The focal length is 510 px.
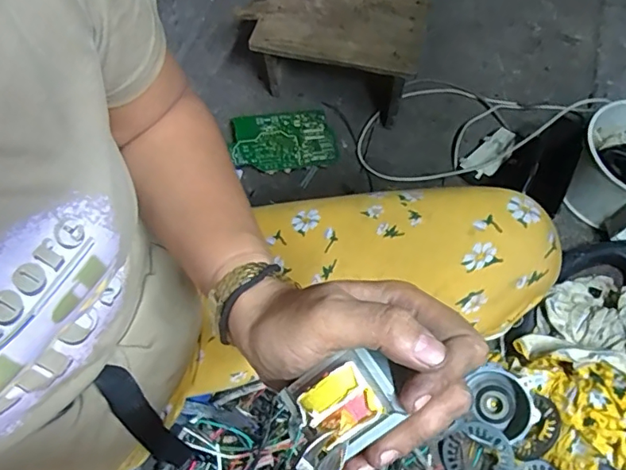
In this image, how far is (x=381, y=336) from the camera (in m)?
0.211

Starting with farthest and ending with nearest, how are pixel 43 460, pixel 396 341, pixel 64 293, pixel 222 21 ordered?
1. pixel 222 21
2. pixel 43 460
3. pixel 64 293
4. pixel 396 341

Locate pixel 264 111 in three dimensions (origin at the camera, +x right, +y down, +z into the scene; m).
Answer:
(-0.092, -0.233, 0.970)

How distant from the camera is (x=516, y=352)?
30.49 inches

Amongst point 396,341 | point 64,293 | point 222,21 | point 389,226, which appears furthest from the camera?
point 222,21

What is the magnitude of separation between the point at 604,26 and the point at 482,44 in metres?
0.296

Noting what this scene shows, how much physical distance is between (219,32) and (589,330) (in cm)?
87.7

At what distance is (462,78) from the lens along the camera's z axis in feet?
3.348

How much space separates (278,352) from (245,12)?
0.800 metres

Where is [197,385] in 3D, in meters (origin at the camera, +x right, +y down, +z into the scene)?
(-0.114, 0.149, 0.508)

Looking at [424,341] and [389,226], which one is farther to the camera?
[389,226]

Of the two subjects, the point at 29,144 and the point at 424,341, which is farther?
the point at 29,144

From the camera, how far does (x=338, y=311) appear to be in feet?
0.721

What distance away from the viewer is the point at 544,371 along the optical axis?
2.421ft

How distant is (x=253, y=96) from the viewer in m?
0.993

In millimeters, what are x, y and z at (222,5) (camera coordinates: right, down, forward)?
(-192, -486, 1084)

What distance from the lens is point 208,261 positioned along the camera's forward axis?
0.976 ft

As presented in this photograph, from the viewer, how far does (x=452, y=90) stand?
3.310 ft

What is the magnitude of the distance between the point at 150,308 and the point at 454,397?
0.253 m

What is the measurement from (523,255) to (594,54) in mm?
843

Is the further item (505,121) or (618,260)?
(505,121)

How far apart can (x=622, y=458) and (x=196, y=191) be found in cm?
68.0

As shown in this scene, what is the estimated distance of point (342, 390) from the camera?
22.4cm
